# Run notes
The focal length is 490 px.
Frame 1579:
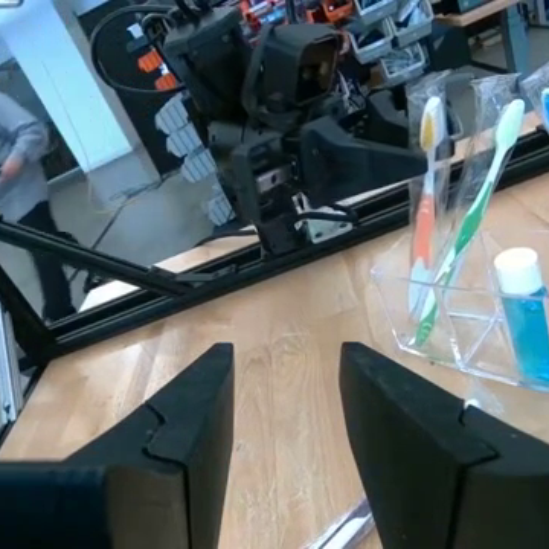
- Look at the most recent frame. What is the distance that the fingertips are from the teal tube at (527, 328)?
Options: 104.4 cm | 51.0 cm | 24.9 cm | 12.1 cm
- 24.9 cm
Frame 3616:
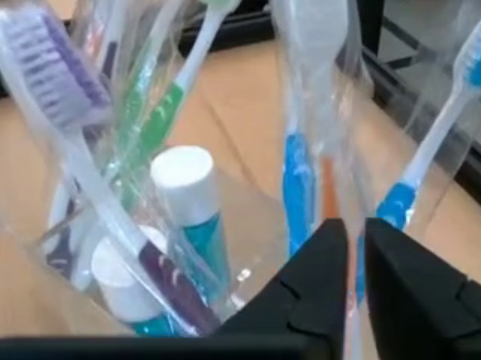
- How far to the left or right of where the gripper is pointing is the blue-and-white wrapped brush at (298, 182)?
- left 1.3 cm
